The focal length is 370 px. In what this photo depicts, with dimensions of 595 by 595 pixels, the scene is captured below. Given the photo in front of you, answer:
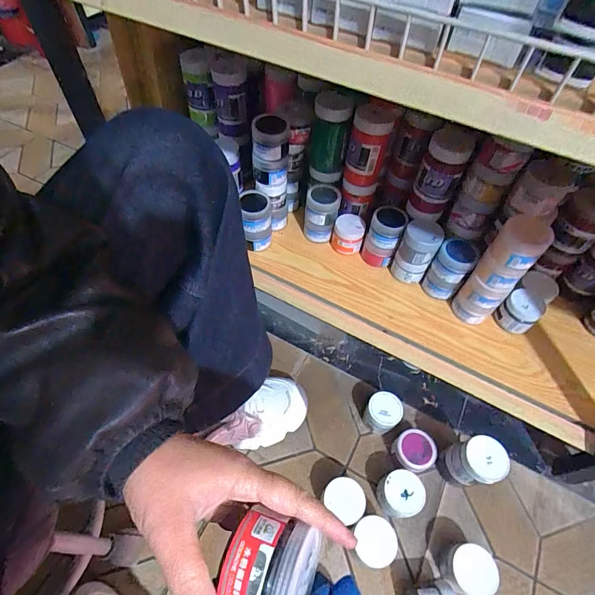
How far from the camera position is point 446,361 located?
57.8 centimetres

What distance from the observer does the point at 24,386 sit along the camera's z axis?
0.23 meters

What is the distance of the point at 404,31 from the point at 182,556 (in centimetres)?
40.0

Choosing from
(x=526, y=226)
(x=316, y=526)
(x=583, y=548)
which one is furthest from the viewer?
(x=583, y=548)

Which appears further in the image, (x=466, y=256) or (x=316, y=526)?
(x=466, y=256)

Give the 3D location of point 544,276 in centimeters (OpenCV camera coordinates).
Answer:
(40.7, -3.5, 60.3)

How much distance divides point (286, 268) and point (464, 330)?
1.059 ft

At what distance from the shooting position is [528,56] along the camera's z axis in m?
0.26

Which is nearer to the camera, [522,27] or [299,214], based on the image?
[522,27]

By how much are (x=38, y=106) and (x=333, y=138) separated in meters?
1.13

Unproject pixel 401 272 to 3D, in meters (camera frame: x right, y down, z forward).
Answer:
(0.181, -0.044, 0.636)

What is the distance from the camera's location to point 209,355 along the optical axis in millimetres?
448

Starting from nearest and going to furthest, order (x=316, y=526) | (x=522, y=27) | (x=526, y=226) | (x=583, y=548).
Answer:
1. (x=316, y=526)
2. (x=522, y=27)
3. (x=526, y=226)
4. (x=583, y=548)

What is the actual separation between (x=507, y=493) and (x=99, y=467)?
0.60m

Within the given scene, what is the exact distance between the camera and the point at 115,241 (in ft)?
1.03

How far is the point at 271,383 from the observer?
1.978 ft

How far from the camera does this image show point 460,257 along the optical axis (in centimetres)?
56.2

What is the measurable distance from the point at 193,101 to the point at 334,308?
0.48 m

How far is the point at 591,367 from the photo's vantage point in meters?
0.57

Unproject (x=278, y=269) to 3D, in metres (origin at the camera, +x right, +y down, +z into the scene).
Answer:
(-0.035, -0.052, 0.675)

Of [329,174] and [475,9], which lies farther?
[329,174]

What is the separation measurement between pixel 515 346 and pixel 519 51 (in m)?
0.45

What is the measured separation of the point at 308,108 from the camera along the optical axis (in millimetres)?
602
